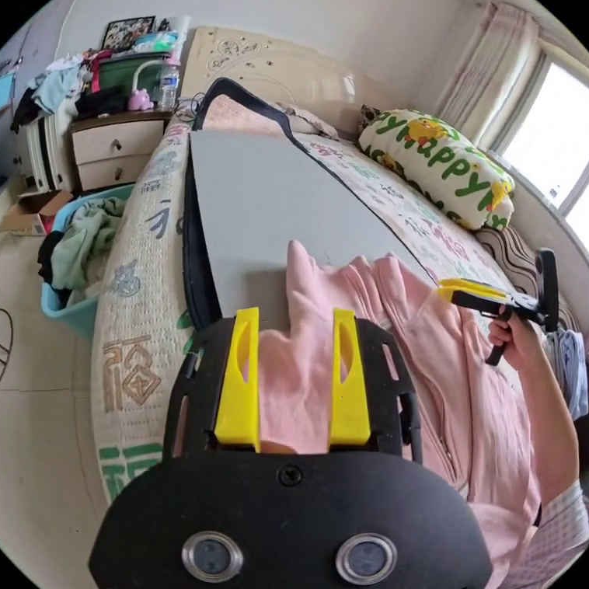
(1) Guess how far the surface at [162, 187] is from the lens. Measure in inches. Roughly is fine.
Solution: Approximately 18 inches.
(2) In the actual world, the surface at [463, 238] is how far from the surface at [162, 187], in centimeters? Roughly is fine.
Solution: Approximately 138 centimeters.
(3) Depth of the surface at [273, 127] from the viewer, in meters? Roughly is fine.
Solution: Approximately 1.04 meters.
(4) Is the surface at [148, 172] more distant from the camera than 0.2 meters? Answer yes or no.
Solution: Yes.
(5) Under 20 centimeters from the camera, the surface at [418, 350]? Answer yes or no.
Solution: No.
